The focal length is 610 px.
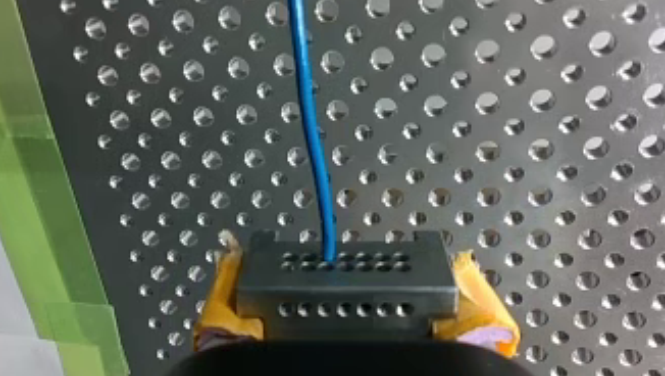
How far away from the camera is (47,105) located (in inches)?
11.02

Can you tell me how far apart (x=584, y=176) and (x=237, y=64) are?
0.485 feet

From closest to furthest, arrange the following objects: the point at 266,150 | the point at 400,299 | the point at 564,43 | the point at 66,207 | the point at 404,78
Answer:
the point at 400,299 → the point at 564,43 → the point at 404,78 → the point at 266,150 → the point at 66,207

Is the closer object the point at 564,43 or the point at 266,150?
the point at 564,43

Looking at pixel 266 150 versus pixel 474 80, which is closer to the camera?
pixel 474 80

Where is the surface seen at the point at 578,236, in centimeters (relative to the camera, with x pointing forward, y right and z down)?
(25.5, 10.2, 2.0)

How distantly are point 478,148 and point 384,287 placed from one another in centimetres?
15.1

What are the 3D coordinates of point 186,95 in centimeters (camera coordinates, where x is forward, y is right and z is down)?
(26.4, -6.3, -4.0)

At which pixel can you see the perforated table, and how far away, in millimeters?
(561,129), 239 millimeters

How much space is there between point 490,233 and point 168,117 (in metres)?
0.150

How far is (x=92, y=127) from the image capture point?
280 millimetres

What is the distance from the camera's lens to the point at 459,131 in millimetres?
249

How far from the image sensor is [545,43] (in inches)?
9.07

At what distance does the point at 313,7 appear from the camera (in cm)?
23.8

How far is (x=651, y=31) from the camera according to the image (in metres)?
0.218

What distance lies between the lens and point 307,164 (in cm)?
26.7

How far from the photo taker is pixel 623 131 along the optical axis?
0.234 meters

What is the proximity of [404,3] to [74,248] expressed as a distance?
20.4 cm

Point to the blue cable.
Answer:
[309,111]
